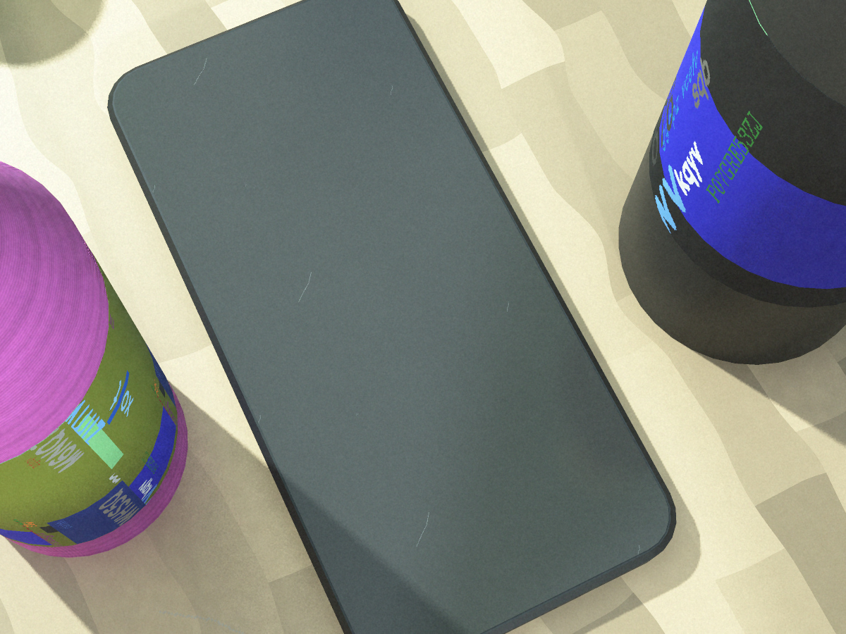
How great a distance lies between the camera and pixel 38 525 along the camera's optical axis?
24.5cm

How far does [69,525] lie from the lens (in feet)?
0.821

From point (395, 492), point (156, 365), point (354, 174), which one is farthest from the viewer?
point (354, 174)

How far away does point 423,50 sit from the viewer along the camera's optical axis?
12.44 inches

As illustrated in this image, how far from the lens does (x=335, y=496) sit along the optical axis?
0.279 meters

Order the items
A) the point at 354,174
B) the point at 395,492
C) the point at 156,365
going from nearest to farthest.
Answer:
the point at 156,365, the point at 395,492, the point at 354,174

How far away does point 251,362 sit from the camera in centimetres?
28.8

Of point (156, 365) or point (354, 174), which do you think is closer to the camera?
point (156, 365)

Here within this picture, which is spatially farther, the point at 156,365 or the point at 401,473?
the point at 401,473

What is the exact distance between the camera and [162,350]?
297mm

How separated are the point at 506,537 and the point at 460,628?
0.022m

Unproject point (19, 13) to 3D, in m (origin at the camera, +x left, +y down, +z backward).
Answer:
(0.102, -0.077, -0.326)

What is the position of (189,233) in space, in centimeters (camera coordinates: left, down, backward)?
(5.4, -1.9, -29.8)

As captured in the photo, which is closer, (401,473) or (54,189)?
(401,473)

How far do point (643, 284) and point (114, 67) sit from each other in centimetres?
14.1

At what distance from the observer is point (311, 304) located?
11.53 inches

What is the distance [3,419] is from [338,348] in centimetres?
11.0

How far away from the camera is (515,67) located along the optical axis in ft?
1.061

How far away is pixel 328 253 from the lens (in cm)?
29.7

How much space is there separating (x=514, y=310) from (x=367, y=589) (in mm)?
71

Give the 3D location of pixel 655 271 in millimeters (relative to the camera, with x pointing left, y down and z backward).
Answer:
(-51, -10, -284)

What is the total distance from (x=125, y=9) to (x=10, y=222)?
0.523ft
